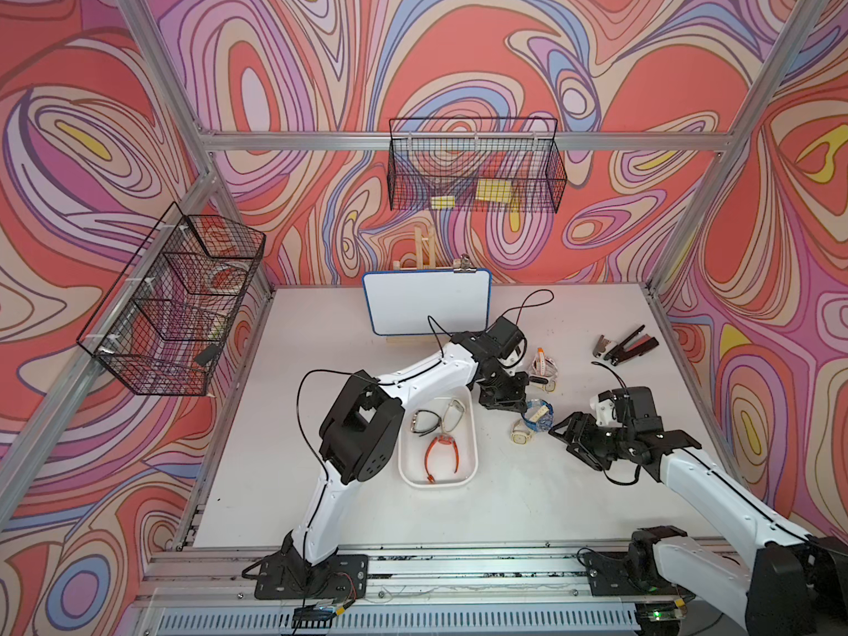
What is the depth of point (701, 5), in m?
0.741
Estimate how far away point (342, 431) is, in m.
0.561
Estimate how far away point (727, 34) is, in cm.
77.9
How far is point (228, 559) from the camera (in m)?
0.784
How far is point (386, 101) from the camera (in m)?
0.873
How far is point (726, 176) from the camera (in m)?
0.953
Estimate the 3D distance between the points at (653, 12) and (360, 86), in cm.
57.8
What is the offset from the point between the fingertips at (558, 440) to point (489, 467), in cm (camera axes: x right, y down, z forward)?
-14.1, 6.7, 2.8
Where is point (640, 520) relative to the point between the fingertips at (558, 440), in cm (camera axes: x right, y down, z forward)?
15.1, 14.7, -4.7
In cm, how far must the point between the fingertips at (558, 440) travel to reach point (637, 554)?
24.8
